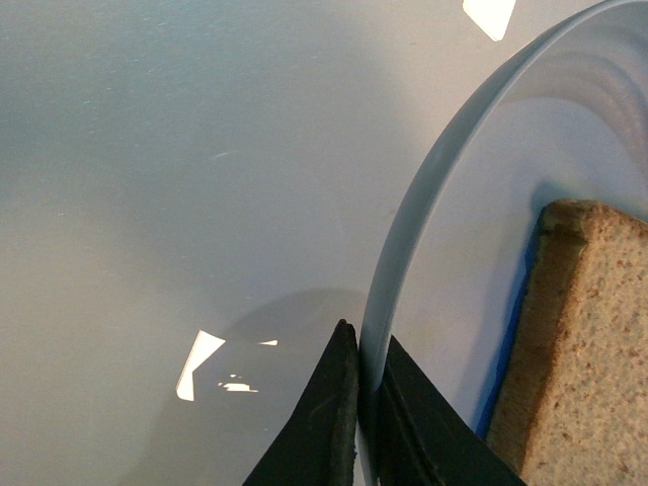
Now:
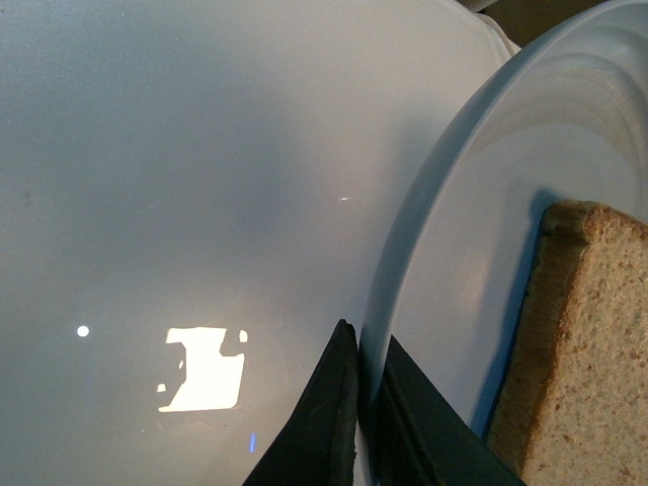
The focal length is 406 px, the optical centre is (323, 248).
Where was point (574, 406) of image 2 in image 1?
moved
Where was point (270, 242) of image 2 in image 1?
hidden
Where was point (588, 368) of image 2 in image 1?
moved
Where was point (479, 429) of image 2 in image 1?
moved
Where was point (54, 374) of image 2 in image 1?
hidden
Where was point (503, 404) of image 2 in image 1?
moved
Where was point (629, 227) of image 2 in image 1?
moved
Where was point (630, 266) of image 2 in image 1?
moved
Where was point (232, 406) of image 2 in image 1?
hidden
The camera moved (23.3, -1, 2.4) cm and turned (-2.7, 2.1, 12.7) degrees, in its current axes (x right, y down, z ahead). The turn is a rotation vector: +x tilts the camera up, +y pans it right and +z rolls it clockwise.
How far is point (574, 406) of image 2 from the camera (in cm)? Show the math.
In image 1: it moved, so can't triangulate
Depth ≈ 12.7 cm
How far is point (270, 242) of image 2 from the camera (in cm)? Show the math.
In image 1: hidden, so can't triangulate
Depth ≈ 36.1 cm
